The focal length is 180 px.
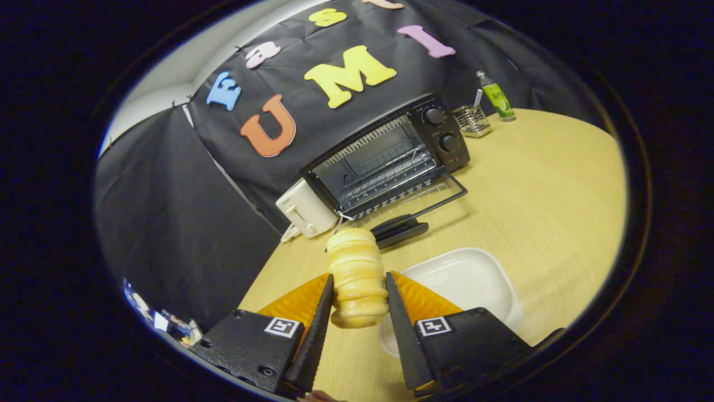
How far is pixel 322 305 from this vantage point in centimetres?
9.4

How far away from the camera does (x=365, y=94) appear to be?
23.98 inches

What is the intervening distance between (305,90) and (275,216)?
31.04 inches

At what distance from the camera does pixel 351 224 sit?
0.437 meters

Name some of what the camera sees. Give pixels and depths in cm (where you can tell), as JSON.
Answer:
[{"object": "black toaster oven", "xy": [385, 159], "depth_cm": 54.1}, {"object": "white toaster", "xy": [304, 209], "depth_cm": 44.7}, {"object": "green bottle", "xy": [497, 96]}, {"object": "wooden table", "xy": [546, 184]}, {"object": "wire holder", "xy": [471, 120]}, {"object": "white plate", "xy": [474, 279], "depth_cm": 14.2}]

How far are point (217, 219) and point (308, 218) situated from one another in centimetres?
63.5

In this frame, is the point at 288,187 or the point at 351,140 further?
the point at 288,187

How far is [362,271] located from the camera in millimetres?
130

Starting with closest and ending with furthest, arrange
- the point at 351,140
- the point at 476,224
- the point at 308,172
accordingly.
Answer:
the point at 476,224
the point at 351,140
the point at 308,172

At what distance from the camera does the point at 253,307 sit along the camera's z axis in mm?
338

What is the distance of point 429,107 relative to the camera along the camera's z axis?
25.7 cm

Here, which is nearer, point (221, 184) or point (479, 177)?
point (479, 177)

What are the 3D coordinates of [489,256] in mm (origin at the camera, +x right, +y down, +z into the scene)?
(129, 56, 146)

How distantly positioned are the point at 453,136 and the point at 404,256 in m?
0.248

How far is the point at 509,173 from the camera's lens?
230 mm

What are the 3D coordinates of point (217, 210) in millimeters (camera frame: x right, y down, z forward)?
(-734, 14, 720)

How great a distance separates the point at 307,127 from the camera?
2.339 ft

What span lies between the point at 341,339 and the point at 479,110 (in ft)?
2.085
